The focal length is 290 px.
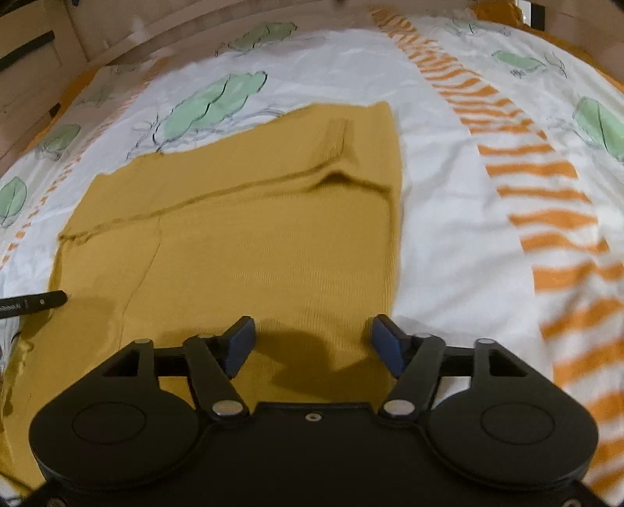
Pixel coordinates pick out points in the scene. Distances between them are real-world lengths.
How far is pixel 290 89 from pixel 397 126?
0.211 m

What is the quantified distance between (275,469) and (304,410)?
0.018 metres

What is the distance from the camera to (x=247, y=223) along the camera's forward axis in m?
0.217

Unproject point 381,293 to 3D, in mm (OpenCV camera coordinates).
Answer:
(36, 21, 155)

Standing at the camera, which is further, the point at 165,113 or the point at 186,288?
the point at 165,113

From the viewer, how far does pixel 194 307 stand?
17.9 cm

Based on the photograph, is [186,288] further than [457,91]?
No

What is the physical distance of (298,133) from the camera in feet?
0.895

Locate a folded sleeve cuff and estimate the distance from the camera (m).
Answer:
(335,136), 0.253 m

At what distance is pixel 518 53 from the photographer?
1.281 ft

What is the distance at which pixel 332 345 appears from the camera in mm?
144

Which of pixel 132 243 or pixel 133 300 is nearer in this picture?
pixel 133 300

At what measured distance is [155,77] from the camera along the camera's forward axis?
76.4 centimetres

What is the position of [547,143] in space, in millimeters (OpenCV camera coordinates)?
(234, -112, 206)

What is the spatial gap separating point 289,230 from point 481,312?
136 millimetres

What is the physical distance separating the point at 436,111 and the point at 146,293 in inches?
13.30

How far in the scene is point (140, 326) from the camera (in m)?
0.178

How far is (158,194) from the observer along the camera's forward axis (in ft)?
0.916
